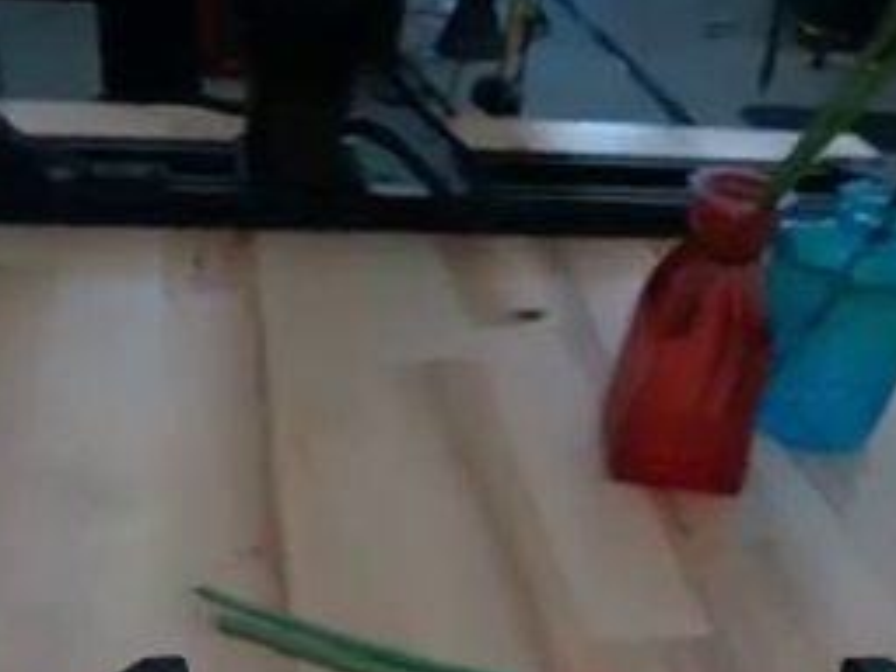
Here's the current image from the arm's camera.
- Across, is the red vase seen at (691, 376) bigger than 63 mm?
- no
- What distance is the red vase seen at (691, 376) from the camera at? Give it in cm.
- about 40.7 cm
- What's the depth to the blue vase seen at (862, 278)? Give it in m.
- about 0.414 m
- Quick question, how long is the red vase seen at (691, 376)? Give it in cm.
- about 11.5 cm
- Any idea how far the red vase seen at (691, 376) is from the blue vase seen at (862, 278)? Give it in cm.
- about 7.5 cm
